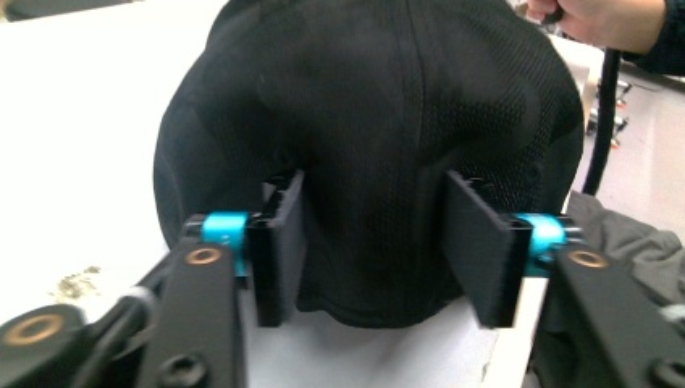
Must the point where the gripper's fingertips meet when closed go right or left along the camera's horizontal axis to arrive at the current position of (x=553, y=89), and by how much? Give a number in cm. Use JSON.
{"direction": "right", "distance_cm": 5.0}

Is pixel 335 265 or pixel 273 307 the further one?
pixel 335 265

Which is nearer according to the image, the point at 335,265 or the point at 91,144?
the point at 335,265

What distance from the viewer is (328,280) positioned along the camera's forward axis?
0.395 ft

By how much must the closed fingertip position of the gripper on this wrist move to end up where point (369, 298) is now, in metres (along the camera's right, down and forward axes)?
(0.000, 0.032, 0.016)

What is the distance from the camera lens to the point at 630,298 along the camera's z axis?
61mm

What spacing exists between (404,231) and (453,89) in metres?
0.04

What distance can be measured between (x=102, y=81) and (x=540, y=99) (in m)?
0.33

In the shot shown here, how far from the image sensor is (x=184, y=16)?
0.45m

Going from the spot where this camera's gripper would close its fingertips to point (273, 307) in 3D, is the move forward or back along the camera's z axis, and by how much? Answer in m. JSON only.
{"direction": "back", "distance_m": 0.032}

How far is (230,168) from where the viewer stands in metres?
0.11

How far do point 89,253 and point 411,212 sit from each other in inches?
6.42

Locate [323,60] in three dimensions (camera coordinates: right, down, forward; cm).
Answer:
(-0.5, -3.6, 9.5)

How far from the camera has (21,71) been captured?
0.29m

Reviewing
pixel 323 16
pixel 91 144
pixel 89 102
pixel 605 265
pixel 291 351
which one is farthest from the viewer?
pixel 89 102

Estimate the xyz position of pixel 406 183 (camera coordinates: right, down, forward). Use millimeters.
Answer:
(18, -3, 95)

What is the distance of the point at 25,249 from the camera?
0.17 metres

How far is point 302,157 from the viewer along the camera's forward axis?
10.0 cm

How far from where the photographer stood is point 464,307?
17.3 cm

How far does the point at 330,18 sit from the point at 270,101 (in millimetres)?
29

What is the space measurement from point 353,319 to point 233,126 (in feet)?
0.27

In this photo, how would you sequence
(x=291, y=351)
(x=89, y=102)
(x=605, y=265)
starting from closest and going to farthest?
(x=605, y=265) < (x=291, y=351) < (x=89, y=102)

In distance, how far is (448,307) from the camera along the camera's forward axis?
0.566ft

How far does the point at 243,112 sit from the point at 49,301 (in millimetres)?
132

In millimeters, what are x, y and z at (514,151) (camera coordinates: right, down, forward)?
(49, -12, 97)

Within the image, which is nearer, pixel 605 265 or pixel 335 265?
pixel 605 265

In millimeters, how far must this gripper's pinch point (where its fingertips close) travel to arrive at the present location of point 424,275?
26
